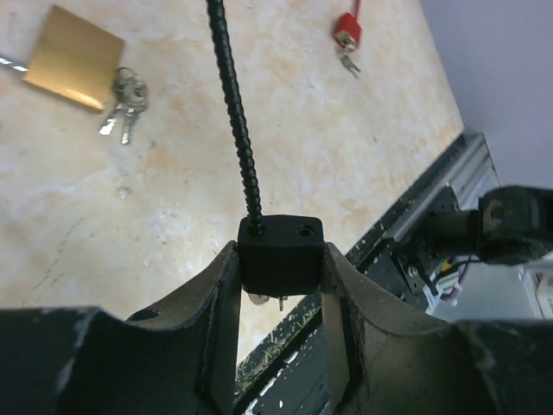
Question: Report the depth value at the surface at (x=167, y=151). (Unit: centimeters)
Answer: 26.0

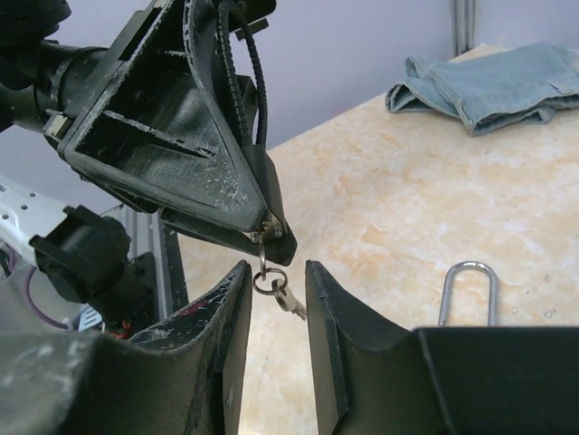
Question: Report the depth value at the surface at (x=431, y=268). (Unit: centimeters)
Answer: 37.0

